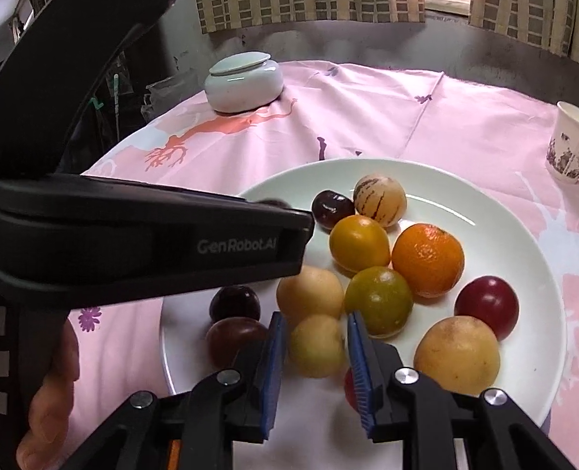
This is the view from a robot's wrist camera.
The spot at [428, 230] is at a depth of 163 mm.
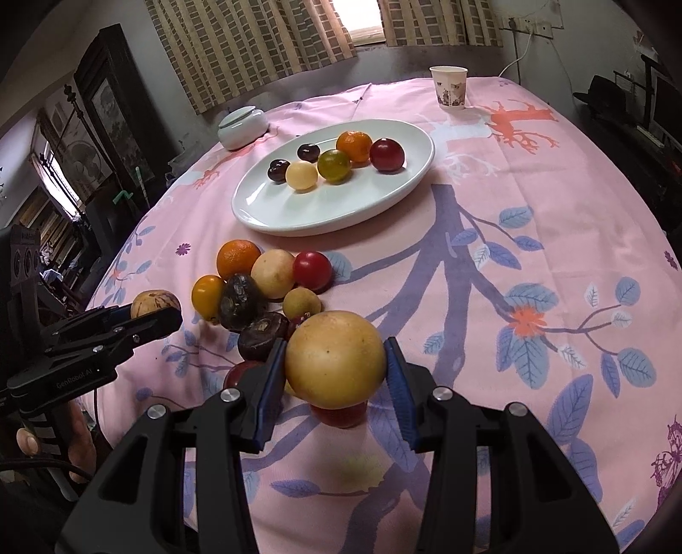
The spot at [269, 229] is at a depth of 236 mm.
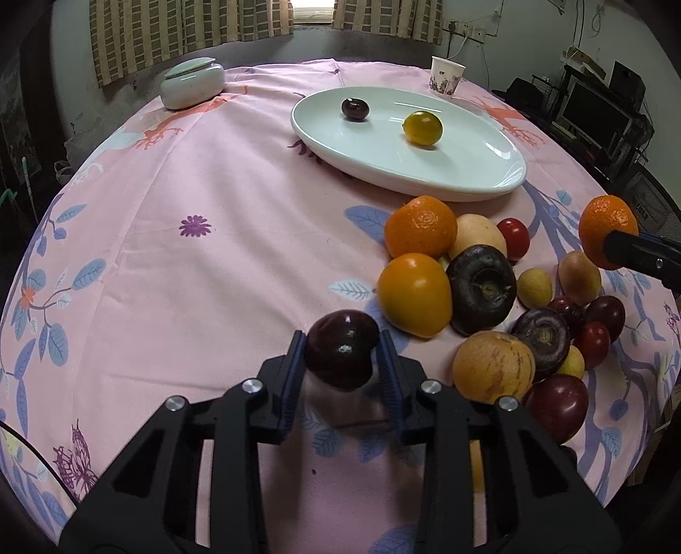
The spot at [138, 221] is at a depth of 172 mm.
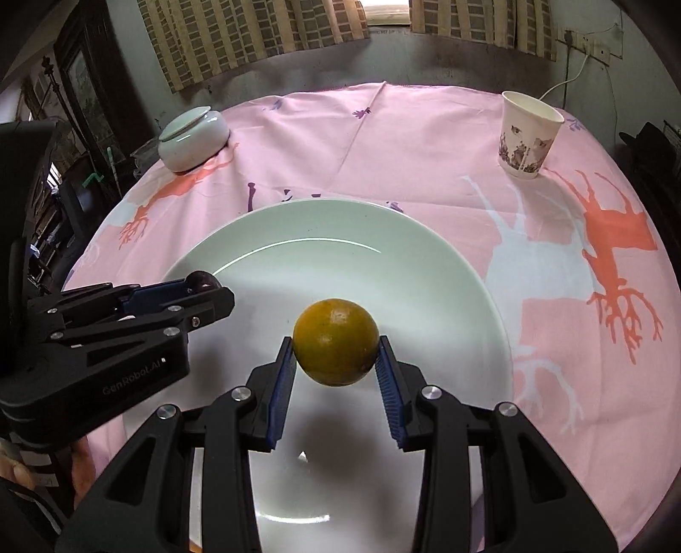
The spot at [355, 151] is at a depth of 290 mm.
